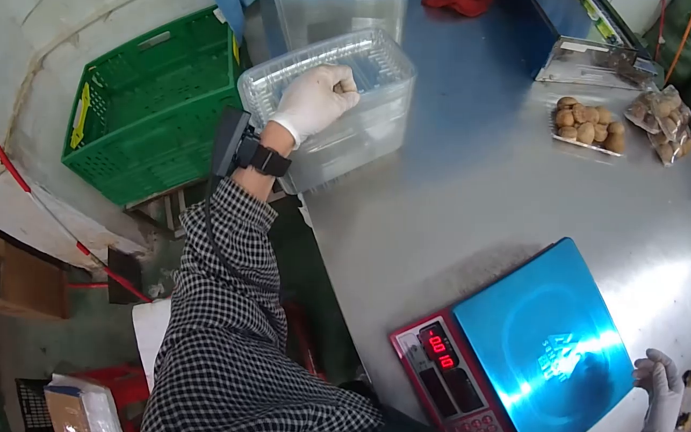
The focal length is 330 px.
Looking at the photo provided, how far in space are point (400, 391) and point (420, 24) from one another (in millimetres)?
837

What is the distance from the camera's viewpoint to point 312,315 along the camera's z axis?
124.0cm

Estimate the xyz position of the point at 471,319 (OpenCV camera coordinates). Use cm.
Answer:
(15.8, 13.8, 39.0)

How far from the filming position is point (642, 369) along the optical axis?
0.876 ft

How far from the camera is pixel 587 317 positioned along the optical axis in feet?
1.211

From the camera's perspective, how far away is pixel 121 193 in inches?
34.71

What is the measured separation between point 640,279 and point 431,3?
851mm

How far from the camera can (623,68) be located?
0.564 m

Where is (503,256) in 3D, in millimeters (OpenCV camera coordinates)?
(272, 77, 525)

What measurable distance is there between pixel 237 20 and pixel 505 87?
745 mm

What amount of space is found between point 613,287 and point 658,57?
193.4 cm

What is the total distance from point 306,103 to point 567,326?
1.471 ft

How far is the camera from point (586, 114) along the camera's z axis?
21.52 inches

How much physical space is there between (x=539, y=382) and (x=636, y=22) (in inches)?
86.15

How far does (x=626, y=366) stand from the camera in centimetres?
33.3

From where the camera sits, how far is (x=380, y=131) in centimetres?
48.9

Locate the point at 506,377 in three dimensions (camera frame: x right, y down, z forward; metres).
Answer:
(0.197, 0.218, 0.356)

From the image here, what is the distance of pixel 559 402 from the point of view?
0.333 m
